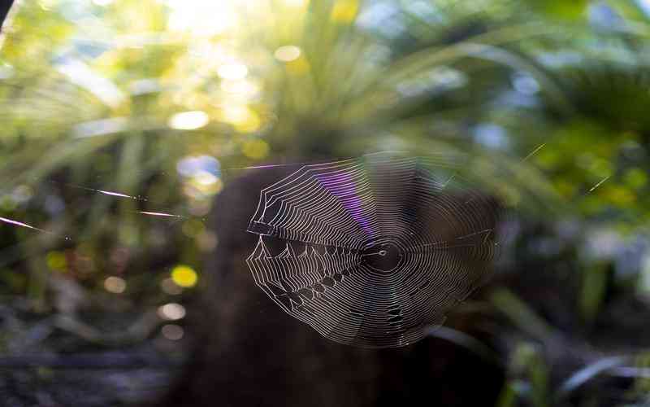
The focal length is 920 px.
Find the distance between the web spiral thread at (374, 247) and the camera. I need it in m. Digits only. 0.870
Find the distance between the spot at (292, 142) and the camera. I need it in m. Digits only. 1.073
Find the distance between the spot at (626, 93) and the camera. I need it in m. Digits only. 1.061
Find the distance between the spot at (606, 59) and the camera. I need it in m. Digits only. 1.061
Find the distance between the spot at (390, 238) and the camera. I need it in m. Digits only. 0.866
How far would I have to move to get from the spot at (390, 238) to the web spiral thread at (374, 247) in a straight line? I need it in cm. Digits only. 1.8
